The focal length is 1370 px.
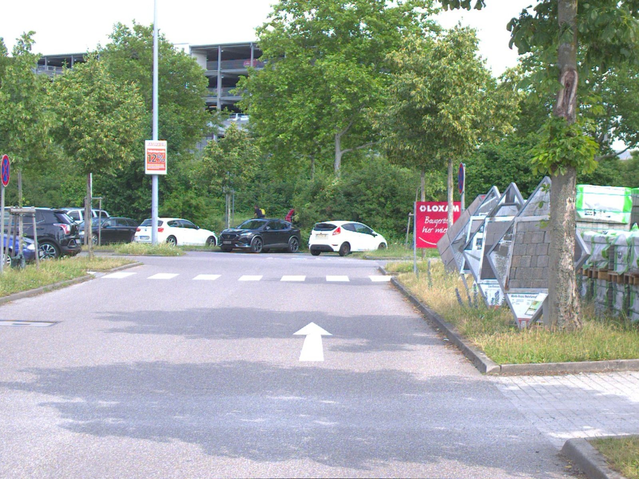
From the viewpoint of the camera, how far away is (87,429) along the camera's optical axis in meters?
9.51

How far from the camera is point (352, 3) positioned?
74791 mm

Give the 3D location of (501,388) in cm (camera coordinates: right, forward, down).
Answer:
(158, 1189, 128)

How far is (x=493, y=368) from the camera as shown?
12943mm

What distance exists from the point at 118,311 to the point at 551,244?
7.37 metres

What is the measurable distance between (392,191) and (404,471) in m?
57.3

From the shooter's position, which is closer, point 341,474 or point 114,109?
point 341,474

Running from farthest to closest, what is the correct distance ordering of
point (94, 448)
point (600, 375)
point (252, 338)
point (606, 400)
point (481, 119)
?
point (481, 119) → point (252, 338) → point (600, 375) → point (606, 400) → point (94, 448)

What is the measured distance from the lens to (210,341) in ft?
51.9

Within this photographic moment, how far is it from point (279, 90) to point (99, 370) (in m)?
63.9

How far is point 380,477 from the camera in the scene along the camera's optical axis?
7853 millimetres

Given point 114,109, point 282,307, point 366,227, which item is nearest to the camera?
point 282,307

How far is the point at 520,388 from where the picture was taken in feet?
38.6

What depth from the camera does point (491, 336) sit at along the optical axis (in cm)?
1502

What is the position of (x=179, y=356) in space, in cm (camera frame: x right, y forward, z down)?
(-145, 1429, 121)

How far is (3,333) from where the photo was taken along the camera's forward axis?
1650cm

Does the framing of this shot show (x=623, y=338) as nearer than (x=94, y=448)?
No

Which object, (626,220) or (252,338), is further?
(626,220)

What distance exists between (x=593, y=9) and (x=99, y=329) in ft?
23.9

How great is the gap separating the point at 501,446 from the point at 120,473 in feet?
8.37

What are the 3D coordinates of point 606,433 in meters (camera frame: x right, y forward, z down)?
(2.00, 9.51, 1.34)

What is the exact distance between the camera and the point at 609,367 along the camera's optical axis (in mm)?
12577

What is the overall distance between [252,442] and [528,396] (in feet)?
10.4
